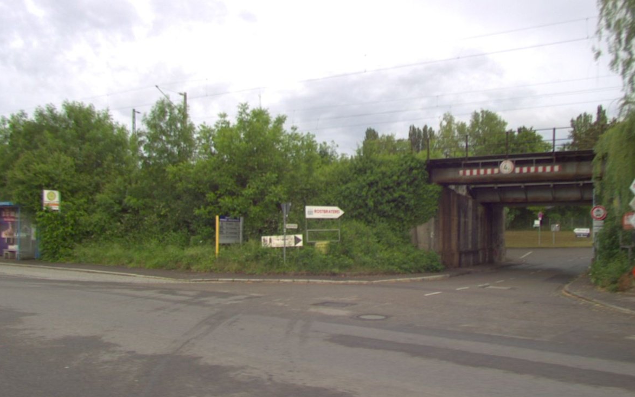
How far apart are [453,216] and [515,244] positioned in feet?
121

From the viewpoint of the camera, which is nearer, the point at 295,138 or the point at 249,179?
the point at 295,138

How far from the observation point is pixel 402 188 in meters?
26.9

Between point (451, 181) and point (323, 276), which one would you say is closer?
point (323, 276)

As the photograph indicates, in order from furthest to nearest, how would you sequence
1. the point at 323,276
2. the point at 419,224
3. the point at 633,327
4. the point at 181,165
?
1. the point at 419,224
2. the point at 181,165
3. the point at 323,276
4. the point at 633,327

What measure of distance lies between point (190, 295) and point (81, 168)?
63.9ft

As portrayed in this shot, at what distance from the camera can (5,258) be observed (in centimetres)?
2838

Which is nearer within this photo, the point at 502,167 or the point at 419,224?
the point at 502,167

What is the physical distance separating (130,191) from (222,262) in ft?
26.1

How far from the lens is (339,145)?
125ft

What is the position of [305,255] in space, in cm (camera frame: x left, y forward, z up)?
(46, 2083, -216)

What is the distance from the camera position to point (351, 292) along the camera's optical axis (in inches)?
548

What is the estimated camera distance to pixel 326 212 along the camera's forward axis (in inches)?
857

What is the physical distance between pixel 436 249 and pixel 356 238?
21.8 feet

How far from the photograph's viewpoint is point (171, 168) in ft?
81.3

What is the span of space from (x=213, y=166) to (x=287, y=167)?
3193 millimetres

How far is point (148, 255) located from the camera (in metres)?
23.0

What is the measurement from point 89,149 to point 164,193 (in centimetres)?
759

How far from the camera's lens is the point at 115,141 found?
30.2 m

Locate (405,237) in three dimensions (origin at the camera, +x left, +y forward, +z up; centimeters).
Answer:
(-440, 2677, -188)

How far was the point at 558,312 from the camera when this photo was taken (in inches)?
406

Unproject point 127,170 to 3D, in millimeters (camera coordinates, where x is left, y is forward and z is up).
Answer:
(9356, 27026, 1309)

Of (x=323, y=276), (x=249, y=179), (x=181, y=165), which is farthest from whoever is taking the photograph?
(x=249, y=179)
